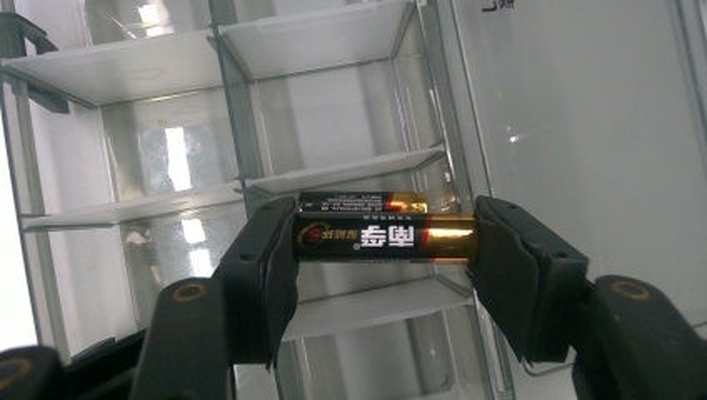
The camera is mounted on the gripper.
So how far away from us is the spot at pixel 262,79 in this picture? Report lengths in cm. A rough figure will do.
15 centimetres or so.
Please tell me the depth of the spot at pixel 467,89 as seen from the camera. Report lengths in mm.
Somewhere near 155 millimetres.
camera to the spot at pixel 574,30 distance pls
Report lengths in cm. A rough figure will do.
Roughly 16 centimetres.
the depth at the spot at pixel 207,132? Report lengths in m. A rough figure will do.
I'd estimate 0.15 metres.
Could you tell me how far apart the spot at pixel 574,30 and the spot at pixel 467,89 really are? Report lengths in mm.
Around 57 millimetres, point to point.
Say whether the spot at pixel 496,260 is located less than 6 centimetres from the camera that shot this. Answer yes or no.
No.
